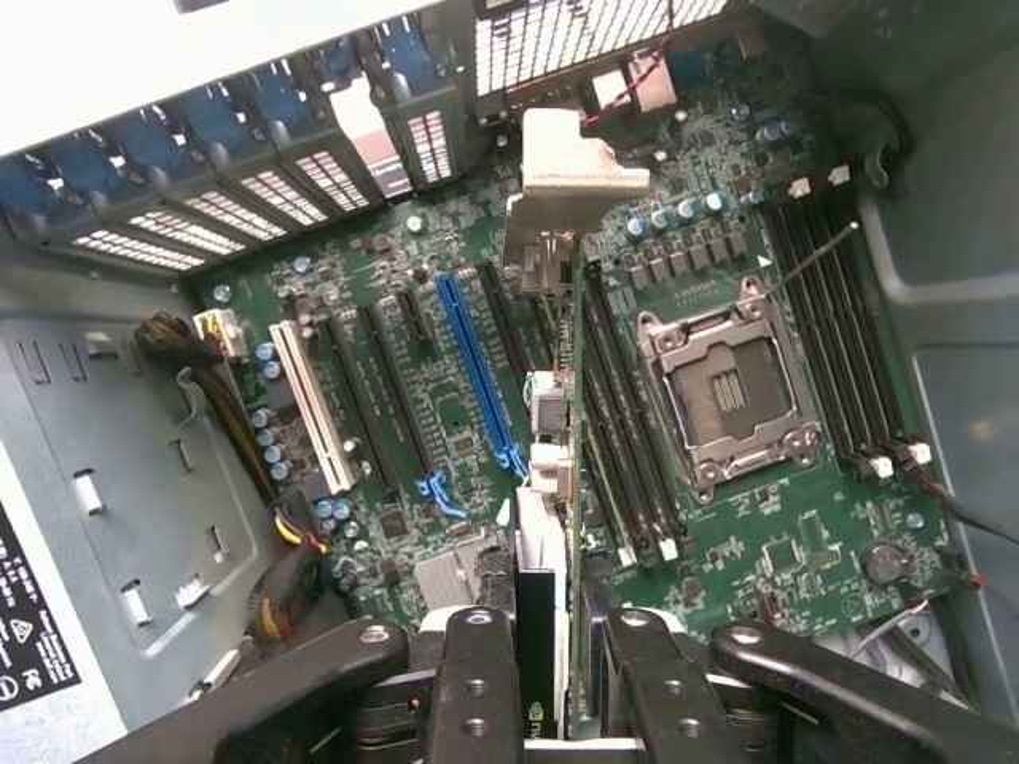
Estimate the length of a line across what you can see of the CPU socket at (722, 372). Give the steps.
True size ≈ 8.2 cm
Edges: (703, 314), (755, 468)
Size in pixels = √((755 - 703)² + (468 - 314)²) = 163 px
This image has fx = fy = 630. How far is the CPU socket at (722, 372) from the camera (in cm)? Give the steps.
Depth = focal length · true size / size in pixels = 630 · 8.2 / 163 = 31.7 cm
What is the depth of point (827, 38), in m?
0.288
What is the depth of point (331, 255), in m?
0.306
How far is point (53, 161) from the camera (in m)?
0.184
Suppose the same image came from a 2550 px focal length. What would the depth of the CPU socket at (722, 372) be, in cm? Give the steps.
Depth = focal length · true size / size in pixels = 2550 · 8.2 / 163 = 128.3 cm
